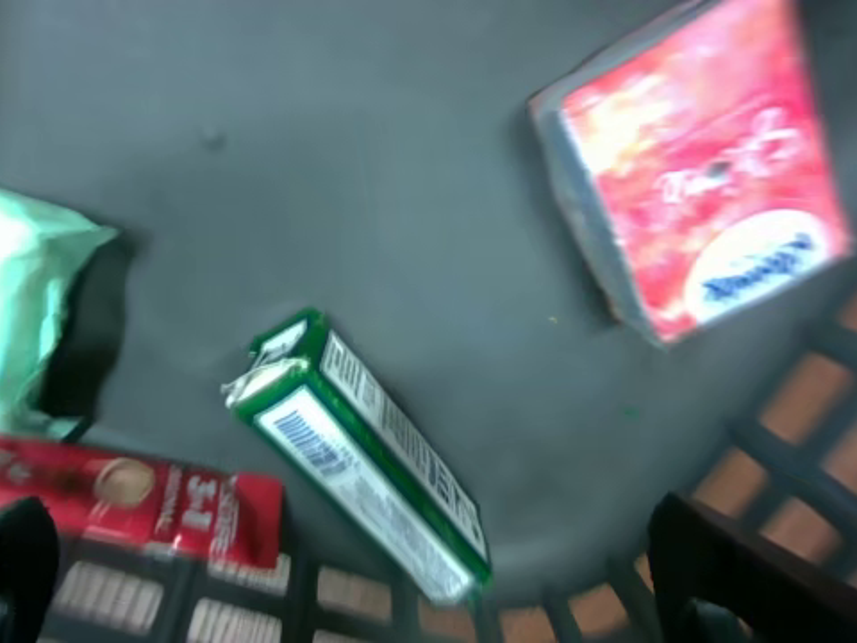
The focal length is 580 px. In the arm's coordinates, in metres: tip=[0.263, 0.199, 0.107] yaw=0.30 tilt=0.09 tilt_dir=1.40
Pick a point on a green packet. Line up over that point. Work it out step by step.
Green packet: at (307, 395)
Where the gripper would land: (343, 346)
Gap right in the image ≈ -0.010 m
Gap up in the image ≈ -0.005 m
Image right, in the arm's axes = (cos(yaw), sin(yaw)) = (cos(0.30), sin(0.30)) = (0.955, 0.296)
Image up, in the arm's axes = (-sin(yaw), cos(yaw)) = (-0.296, 0.955)
Move = gap right * image right + gap up * image up = -0.010 * (0.955, 0.296) + (-0.005) * (-0.296, 0.955) = (-0.008, -0.008) m
Goal = tip + move = (0.263, 0.199) + (-0.008, -0.008) = (0.255, 0.191) m
Length of the move = sqrt((-0.008)^2 + (-0.008)^2) = 0.011 m
Lined up before the move (within 0.02 m)? 0.011 < 0.02, so yes
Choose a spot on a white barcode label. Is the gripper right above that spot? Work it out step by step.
White barcode label: at (347, 374)
Where the gripper would land: (343, 346)
Gap right in the image ≈ 0.001 m
Gap up in the image ≈ -0.008 m
Image right, in the arm's axes = (cos(yaw), sin(yaw)) = (cos(0.30), sin(0.30)) = (0.955, 0.296)
Image up, in the arm's axes = (-sin(yaw), cos(yaw)) = (-0.296, 0.955)
Move = gap right * image right + gap up * image up = 0.001 * (0.955, 0.296) + (-0.008) * (-0.296, 0.955) = (0.003, -0.007) m
Goal = tip + move = (0.263, 0.199) + (0.003, -0.007) = (0.266, 0.192) m
Length of the move = sqrt(0.003^2 + (-0.007)^2) = 0.008 m
Lined up (within 0.02 m)? 0.008 < 0.02, so yes
